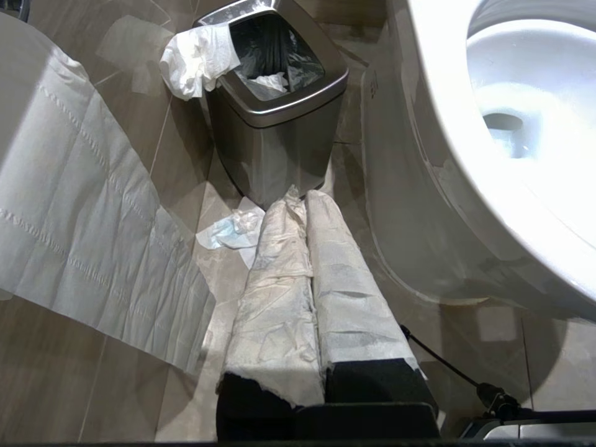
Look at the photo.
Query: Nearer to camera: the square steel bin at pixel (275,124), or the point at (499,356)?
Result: square steel bin at pixel (275,124)
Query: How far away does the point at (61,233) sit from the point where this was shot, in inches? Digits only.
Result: 6.8
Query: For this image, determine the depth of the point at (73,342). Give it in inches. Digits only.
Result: 14.1
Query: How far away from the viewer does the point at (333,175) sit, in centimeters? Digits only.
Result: 90.0
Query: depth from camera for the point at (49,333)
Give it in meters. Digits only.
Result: 0.321
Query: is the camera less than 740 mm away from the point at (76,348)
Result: yes
